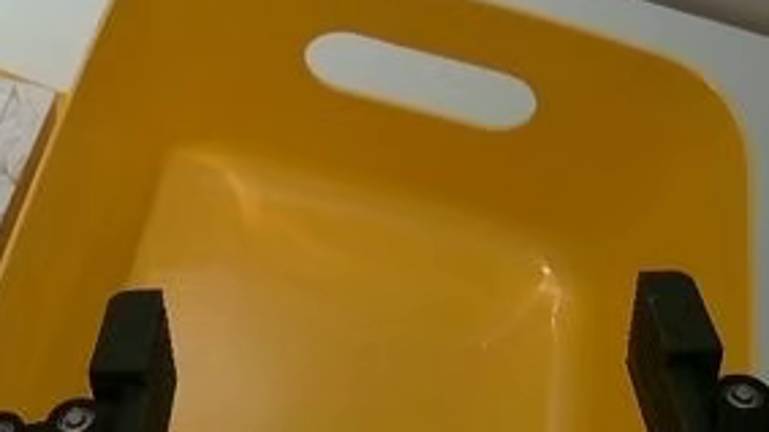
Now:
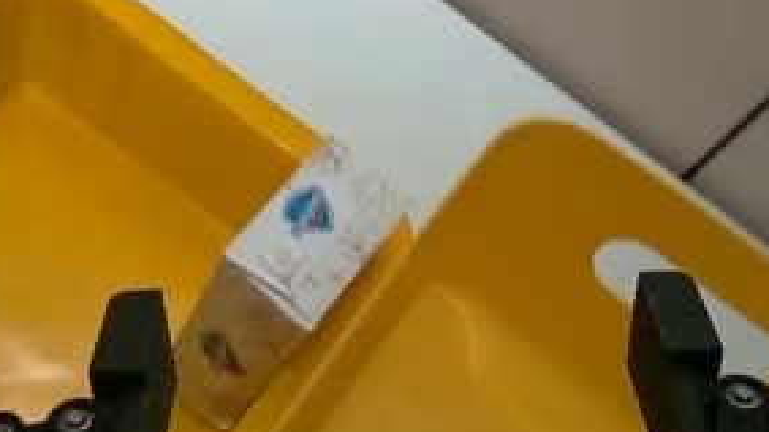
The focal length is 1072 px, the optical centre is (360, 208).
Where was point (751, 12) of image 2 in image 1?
out of view
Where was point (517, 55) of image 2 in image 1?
out of view
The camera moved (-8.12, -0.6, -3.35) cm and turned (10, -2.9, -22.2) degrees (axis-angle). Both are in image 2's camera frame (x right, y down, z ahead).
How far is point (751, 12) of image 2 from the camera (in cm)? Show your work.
Same point in image 1: out of view, so can't triangulate
Depth by eye ≈ 46.8 cm
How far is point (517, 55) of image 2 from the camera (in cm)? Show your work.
Same point in image 1: out of view, so can't triangulate
Depth by eye ≈ 55.2 cm
